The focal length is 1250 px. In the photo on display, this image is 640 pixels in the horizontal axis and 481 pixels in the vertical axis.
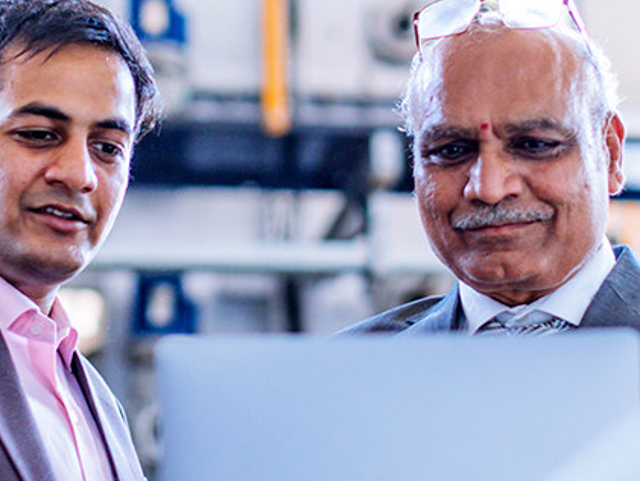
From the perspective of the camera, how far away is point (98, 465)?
1.59 m

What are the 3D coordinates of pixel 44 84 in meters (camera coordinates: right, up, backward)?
(-0.35, 0.20, -1.61)

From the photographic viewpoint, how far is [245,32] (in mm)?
4057

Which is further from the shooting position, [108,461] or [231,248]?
[231,248]

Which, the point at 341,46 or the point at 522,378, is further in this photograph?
the point at 341,46

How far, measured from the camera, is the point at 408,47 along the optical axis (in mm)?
3997

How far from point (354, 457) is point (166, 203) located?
3022 mm

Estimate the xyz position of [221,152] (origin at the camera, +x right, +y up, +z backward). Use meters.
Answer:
(-0.29, 0.26, -3.70)

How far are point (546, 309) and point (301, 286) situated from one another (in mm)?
2042

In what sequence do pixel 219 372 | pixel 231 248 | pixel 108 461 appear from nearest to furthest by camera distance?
pixel 219 372 < pixel 108 461 < pixel 231 248

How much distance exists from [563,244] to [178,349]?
2.85ft

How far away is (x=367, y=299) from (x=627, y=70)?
13.2ft

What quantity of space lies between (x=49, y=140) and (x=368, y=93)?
8.01ft

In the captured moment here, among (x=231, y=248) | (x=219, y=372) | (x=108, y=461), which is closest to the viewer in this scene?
(x=219, y=372)

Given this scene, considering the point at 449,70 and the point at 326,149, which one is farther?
the point at 326,149

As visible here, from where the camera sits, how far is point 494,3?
6.12ft

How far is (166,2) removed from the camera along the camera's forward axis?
12.7ft

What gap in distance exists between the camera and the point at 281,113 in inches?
139

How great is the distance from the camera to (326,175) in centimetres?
388

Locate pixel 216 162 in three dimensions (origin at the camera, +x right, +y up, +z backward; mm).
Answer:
(-309, 235, -3758)

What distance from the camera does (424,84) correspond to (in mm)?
1865

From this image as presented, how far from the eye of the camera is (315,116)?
3.70 m

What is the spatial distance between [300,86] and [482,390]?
9.88 feet
